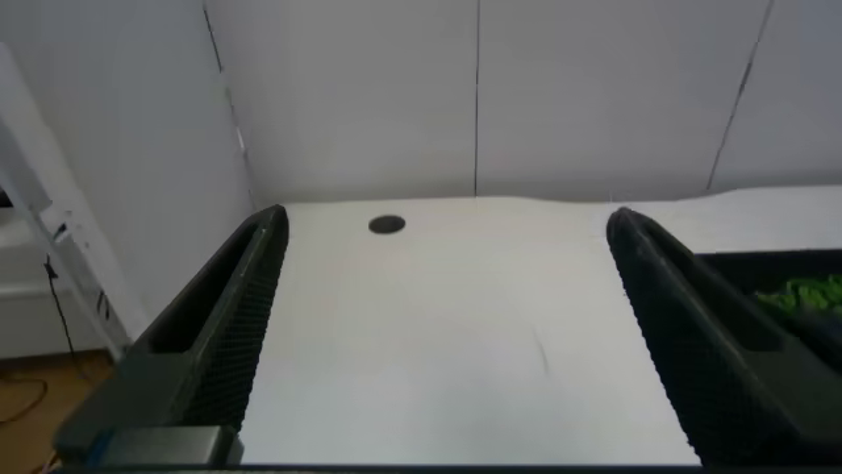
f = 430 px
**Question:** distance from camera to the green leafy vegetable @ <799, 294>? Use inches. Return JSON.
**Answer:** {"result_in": 19.3}

